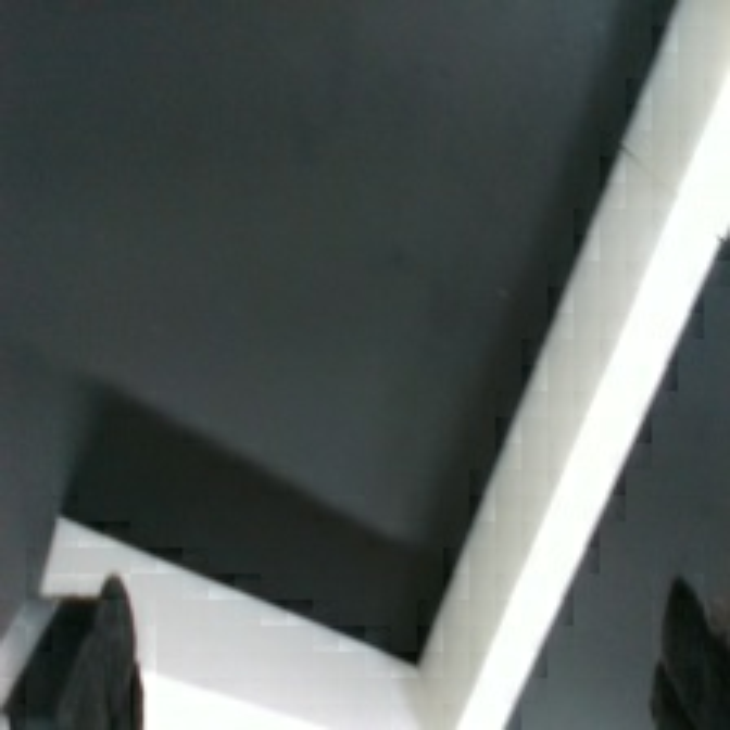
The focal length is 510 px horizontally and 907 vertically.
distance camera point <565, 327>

Around 20.0 centimeters

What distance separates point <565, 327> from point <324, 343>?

Around 9.3 centimeters

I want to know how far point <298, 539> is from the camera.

Around 20.4 centimeters

